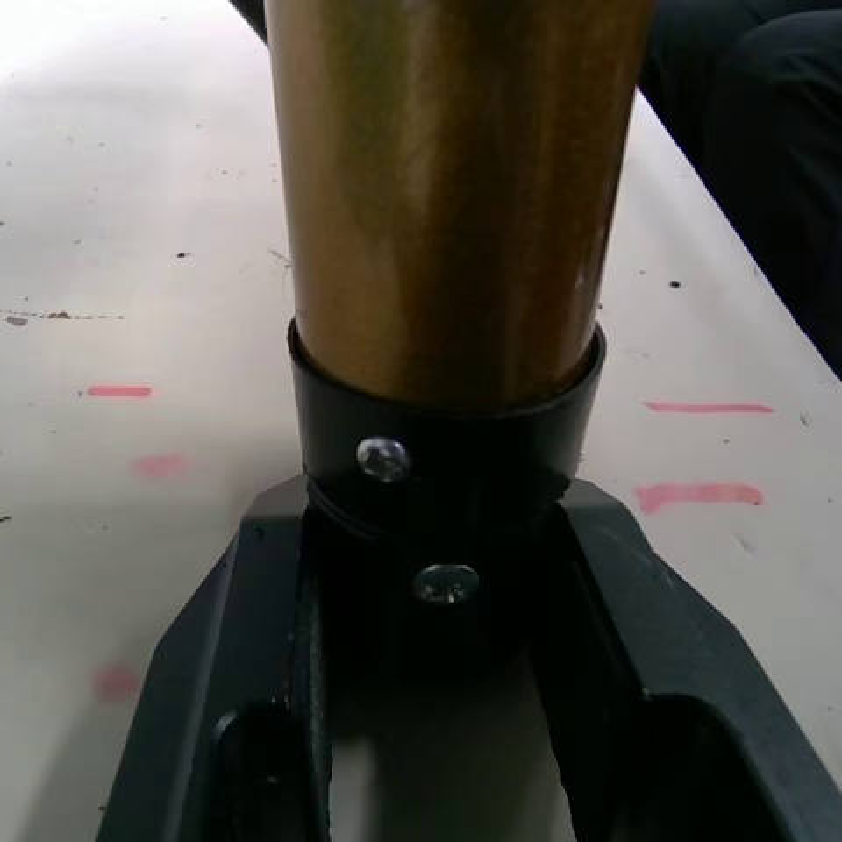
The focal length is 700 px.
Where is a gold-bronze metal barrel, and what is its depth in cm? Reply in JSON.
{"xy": [446, 290], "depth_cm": 5.6}
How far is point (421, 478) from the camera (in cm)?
6.4
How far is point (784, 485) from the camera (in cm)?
11.0
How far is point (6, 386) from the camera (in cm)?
12.1
